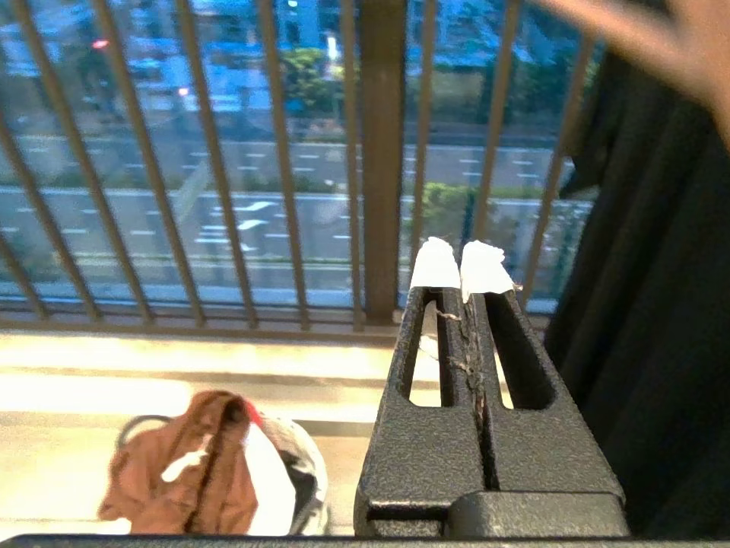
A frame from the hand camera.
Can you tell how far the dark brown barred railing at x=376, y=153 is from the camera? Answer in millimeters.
The dark brown barred railing at x=376, y=153 sits about 920 millimeters away.

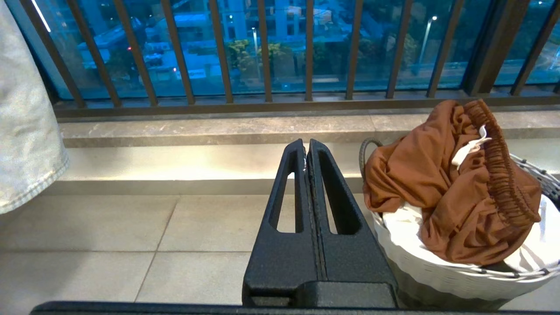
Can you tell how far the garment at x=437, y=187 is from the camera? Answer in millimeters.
The garment at x=437, y=187 sits about 489 millimeters away.

